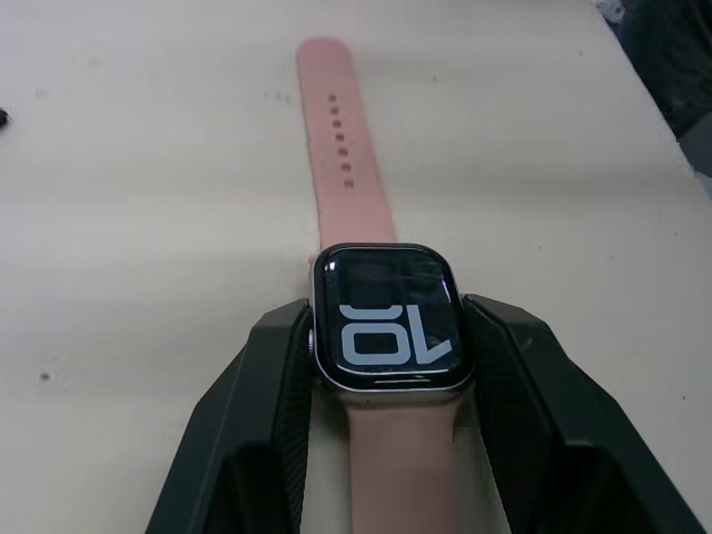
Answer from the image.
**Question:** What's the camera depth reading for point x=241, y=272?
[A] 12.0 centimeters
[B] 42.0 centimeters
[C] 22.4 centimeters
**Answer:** A

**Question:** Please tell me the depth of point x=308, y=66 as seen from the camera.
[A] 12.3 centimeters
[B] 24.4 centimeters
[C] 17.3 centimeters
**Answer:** C

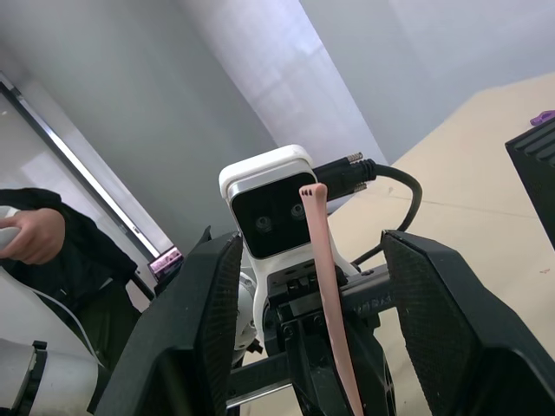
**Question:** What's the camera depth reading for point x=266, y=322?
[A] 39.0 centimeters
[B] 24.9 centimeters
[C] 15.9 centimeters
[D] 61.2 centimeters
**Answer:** C

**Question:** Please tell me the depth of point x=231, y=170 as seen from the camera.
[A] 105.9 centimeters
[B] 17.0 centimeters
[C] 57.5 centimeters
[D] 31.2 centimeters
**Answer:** B

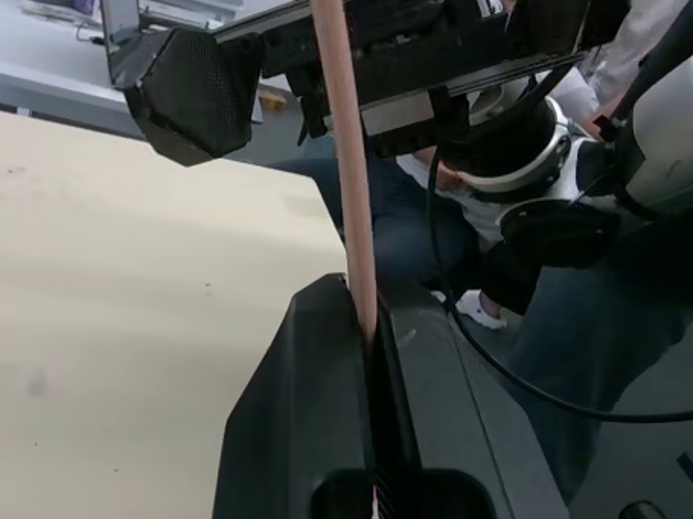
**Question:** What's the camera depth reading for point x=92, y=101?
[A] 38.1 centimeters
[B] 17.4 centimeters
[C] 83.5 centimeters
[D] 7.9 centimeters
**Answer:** C

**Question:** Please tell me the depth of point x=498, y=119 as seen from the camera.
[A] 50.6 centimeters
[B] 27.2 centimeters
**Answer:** B

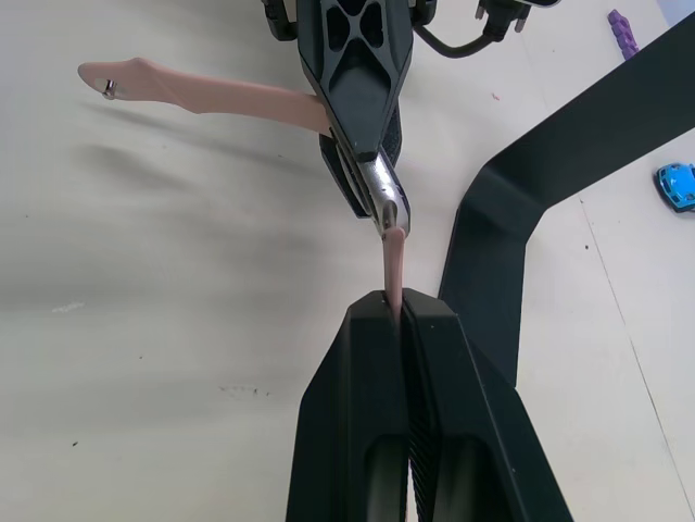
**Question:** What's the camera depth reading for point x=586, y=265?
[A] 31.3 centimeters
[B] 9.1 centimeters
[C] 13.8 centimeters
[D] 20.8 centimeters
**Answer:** A

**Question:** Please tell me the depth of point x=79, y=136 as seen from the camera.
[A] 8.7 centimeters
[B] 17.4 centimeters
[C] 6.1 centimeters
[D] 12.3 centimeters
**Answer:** B

